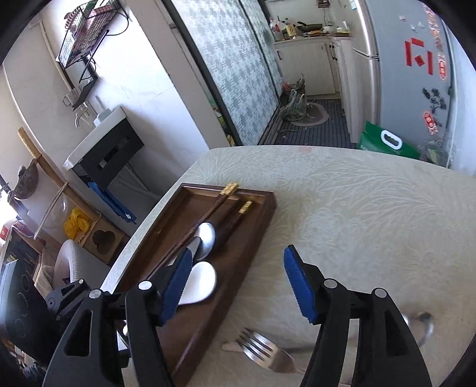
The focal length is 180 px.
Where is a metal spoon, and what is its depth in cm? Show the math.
Pixel: (205, 238)
Endpoints: (204, 222), (205, 257)
Size in pixels = √((205 − 204)² + (257 − 222)²) = 35 px
True size ≈ 4.4 cm
Distance from the camera = focal length × true size ÷ size in pixels = 180 × 4.4 ÷ 35 = 22.6 cm
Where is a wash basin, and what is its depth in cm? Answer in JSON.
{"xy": [101, 131], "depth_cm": 60.8}
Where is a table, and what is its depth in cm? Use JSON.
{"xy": [357, 208], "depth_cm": 19.6}
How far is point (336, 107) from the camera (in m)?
1.411
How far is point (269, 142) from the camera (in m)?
1.279
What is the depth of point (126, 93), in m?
0.571
